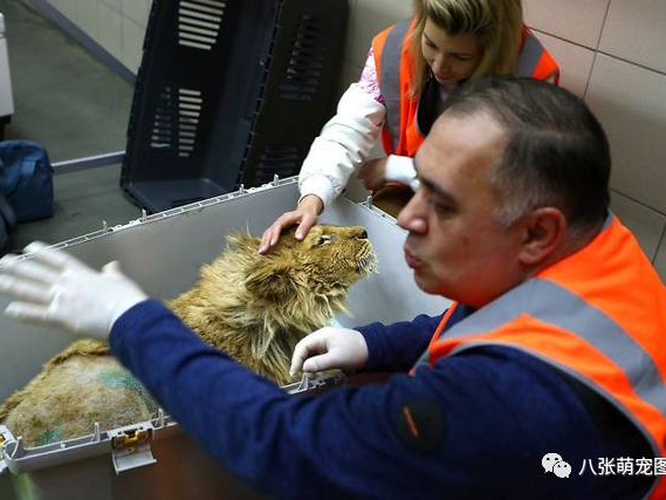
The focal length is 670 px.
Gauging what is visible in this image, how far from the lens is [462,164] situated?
775 mm

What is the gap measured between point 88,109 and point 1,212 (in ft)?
4.36

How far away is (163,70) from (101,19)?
6.03ft

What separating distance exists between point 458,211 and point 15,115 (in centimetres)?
327

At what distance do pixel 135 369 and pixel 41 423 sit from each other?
0.47 metres

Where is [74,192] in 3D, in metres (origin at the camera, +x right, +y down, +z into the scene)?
(-1.14, -0.25, 2.93)

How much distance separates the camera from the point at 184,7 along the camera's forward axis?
8.66ft

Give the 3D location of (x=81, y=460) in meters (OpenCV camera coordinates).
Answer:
(-0.38, 0.32, 1.01)

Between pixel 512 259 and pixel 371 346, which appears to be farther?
pixel 371 346

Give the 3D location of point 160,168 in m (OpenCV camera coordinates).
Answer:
(-0.75, -0.36, 2.91)

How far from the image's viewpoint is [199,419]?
81cm

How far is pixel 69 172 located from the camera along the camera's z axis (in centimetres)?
301

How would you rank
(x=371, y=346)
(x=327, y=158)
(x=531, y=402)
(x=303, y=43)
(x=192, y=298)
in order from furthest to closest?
(x=303, y=43) > (x=327, y=158) > (x=192, y=298) > (x=371, y=346) > (x=531, y=402)

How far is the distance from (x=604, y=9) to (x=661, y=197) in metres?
0.52

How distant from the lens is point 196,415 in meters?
0.82

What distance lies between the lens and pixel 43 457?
965 millimetres

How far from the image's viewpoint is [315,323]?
4.66ft

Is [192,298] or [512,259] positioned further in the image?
[192,298]

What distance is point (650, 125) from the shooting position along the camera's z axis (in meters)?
1.76

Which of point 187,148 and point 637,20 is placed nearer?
point 637,20

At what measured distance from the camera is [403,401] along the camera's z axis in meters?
0.74

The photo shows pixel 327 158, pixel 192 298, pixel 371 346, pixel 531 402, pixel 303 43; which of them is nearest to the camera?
pixel 531 402

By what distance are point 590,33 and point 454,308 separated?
117 cm
